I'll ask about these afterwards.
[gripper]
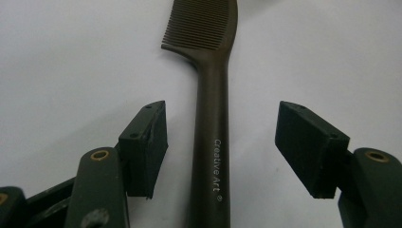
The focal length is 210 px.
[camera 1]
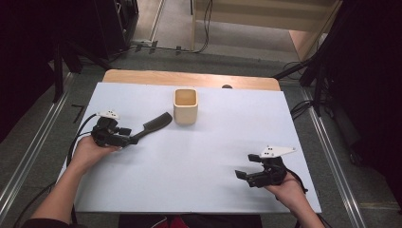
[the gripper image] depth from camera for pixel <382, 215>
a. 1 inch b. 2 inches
b. 2 inches
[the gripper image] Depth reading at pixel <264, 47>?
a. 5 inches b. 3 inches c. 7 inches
c. 7 inches
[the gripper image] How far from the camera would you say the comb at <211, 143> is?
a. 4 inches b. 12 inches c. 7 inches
a. 4 inches
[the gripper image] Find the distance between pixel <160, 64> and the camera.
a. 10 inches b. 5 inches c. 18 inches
b. 5 inches
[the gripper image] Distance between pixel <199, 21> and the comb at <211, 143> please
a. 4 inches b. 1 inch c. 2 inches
a. 4 inches
